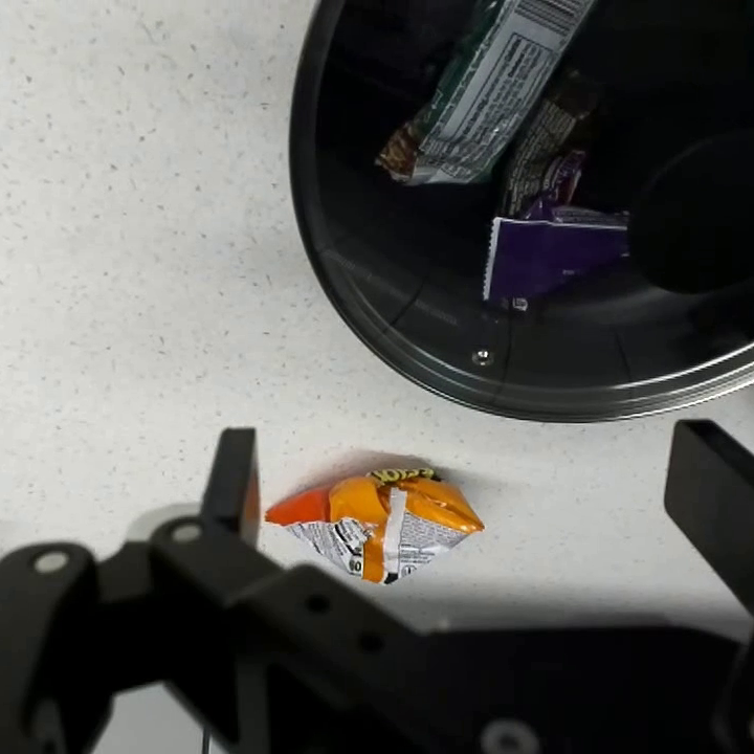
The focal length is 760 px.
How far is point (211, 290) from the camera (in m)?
0.40
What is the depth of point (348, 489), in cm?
43.5
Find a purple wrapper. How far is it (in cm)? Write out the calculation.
Position in the image: (552, 247)
Opposite edges: (536, 205), (565, 282)
Span in the image = sqrt((565 - 536)^2 + (282 - 205)^2) = 82 px
Real span ≈ 3.8 cm
Distance from the camera = focal length * real span / span in the image = 760 * 3.8 / 82 = 35.2 cm
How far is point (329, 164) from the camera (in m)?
0.34
